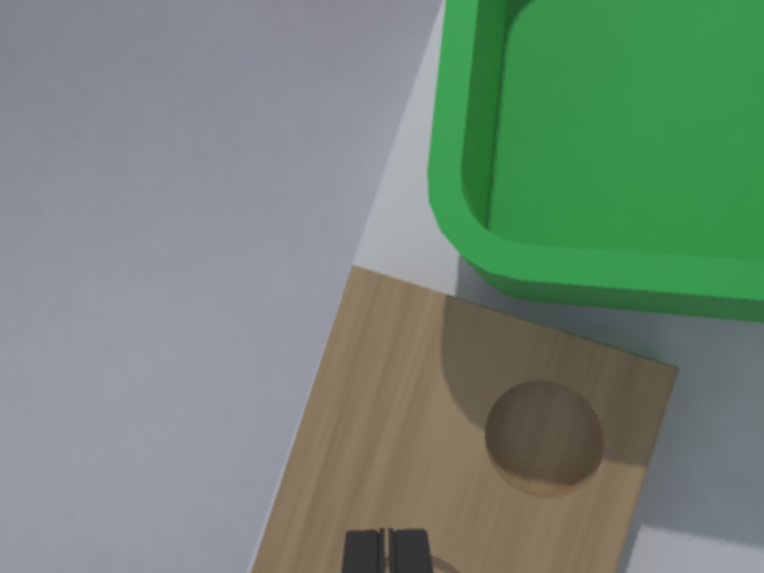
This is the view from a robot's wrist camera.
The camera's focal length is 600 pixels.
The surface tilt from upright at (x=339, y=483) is 90°.
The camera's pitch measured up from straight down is 16°.
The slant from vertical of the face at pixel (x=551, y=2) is 90°.
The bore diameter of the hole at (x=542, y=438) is 3.0 centimeters.
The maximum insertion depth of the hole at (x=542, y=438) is 0.9 centimeters.
